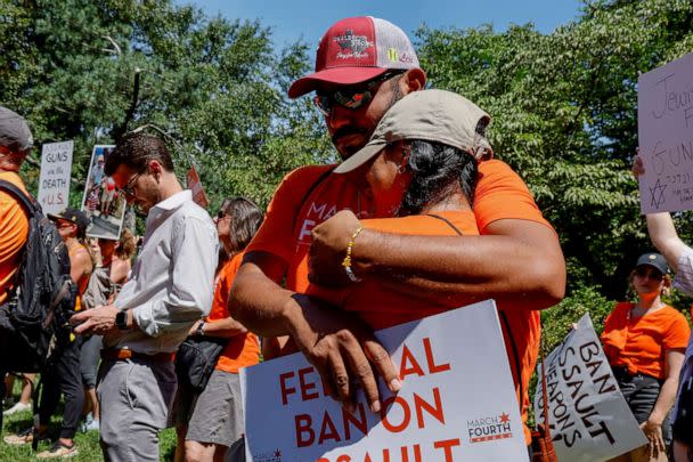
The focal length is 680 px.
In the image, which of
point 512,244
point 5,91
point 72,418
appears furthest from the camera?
point 5,91

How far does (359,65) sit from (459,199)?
0.54m

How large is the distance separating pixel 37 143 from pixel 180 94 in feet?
20.4

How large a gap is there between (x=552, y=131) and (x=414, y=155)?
60.7 ft

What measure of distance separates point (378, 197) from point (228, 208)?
3.58 m

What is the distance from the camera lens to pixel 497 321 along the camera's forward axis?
1137 mm

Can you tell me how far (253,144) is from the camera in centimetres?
2861

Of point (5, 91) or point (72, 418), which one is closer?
point (72, 418)

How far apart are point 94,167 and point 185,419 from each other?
411 cm

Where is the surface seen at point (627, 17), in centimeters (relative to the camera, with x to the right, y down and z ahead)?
(799, -606, 1920)

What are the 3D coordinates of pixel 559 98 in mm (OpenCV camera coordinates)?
(6236, -3879, 19812)

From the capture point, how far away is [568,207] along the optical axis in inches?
799

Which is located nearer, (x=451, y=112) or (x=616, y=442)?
(x=451, y=112)

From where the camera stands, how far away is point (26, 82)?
23562mm

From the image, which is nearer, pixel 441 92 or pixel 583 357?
pixel 441 92

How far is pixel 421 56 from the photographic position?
29.7 meters

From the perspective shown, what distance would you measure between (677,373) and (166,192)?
12.7 ft

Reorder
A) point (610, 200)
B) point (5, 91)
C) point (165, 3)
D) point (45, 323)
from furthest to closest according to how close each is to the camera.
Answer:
point (165, 3) > point (5, 91) > point (610, 200) > point (45, 323)

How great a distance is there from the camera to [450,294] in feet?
3.92

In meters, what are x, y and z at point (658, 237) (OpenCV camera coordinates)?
(1.39, 0.03, 3.01)

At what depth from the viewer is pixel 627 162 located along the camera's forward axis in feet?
77.0

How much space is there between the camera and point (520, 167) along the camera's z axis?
1767cm

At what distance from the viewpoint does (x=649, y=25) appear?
65.6 feet
